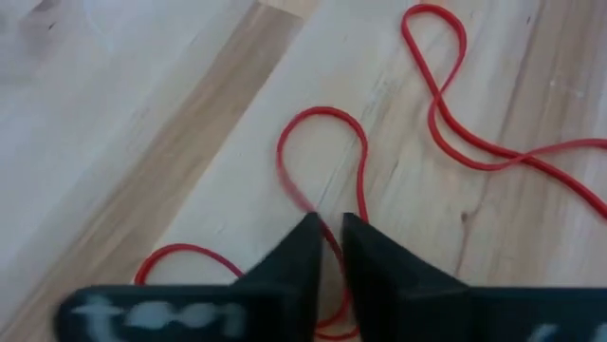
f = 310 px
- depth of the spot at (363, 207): 10.8 cm
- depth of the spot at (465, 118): 11.9 cm
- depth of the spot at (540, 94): 12.1 cm
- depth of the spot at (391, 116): 12.1 cm
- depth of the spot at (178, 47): 13.5 cm
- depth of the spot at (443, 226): 10.6 cm
